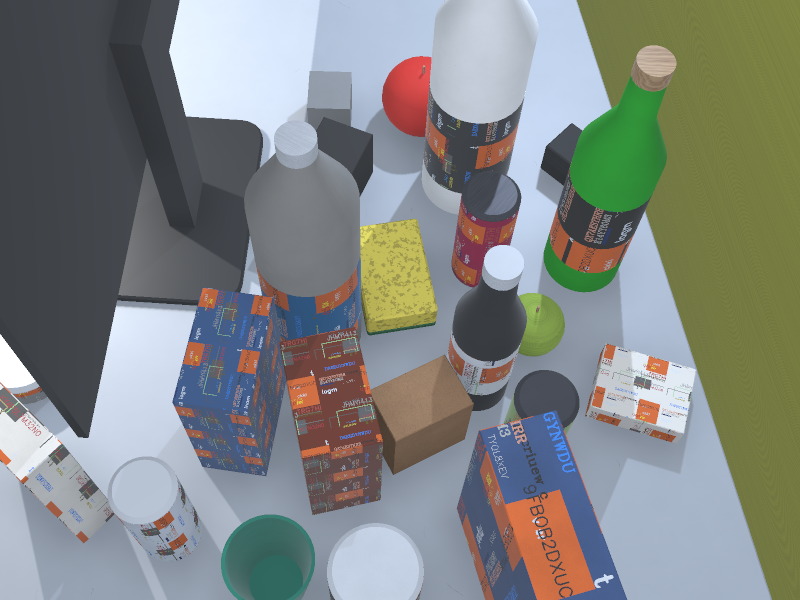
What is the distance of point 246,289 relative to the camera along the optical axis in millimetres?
1000

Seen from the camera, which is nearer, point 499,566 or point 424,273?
point 499,566

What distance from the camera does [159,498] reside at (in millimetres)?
767

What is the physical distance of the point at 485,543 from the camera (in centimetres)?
80.6

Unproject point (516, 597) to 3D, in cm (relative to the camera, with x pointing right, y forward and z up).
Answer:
(8.4, 73.4, -21.4)

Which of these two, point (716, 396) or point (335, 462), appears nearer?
point (335, 462)

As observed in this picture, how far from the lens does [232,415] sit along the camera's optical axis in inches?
30.77

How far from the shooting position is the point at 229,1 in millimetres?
1169

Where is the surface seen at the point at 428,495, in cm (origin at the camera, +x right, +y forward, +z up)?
(2.6, 91.1, -17.5)

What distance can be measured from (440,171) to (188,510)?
1.319 feet

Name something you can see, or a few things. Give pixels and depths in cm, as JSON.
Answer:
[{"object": "sponge", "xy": [395, 278], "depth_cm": 97.3}]

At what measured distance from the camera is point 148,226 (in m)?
1.018

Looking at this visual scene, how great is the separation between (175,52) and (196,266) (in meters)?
0.281

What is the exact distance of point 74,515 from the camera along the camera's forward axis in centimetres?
83.0

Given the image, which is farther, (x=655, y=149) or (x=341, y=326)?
(x=341, y=326)

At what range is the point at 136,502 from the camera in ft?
2.511

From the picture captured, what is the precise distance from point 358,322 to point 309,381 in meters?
0.156

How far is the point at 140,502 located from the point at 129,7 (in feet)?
1.255
